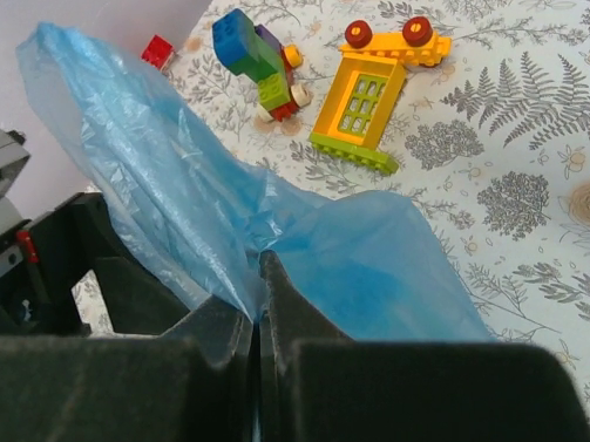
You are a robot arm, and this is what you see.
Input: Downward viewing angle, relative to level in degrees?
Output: 57
